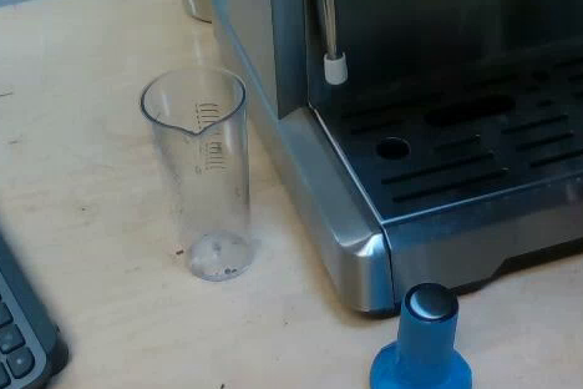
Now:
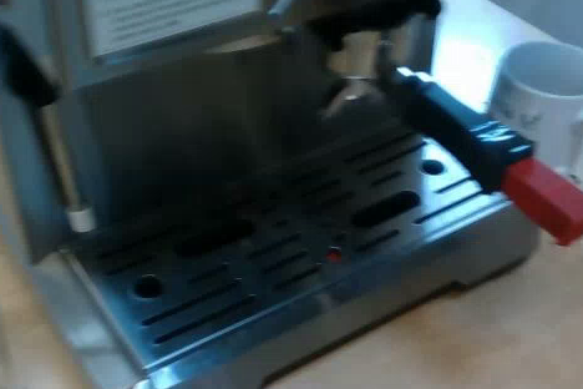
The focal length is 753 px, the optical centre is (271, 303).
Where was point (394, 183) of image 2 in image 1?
out of view
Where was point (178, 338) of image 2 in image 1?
[418, 200]
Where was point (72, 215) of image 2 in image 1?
[328, 63]
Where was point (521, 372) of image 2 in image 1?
out of view
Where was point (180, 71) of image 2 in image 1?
out of view
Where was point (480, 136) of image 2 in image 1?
out of view
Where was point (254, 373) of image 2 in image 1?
[495, 251]
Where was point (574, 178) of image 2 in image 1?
out of view
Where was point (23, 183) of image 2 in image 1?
[286, 25]
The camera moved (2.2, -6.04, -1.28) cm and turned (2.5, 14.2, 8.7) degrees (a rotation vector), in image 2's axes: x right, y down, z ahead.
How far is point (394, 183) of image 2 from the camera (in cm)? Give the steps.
Same point in image 1: out of view, so can't triangulate
Depth ≈ 52.0 cm
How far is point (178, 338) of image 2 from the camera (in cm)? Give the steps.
Same point in image 1: (418, 200)
Lens distortion: small
Corrected for the turn = (418, 200) rotated by (-2.5, -14.2, -8.7) degrees = (216, 228)
Shift in y = 228 − 338 = -110 px
Pixels from centre = 228 − 303 = -75 px
Depth = (focal length × move down − pixels from centre × move ahead) / shift = (753 × (-6.04) − (-75) × (-1.28)) / (-110) = (-4548.12 − 96) / (-110) = -4644.12 / (-110) = 42.2 cm
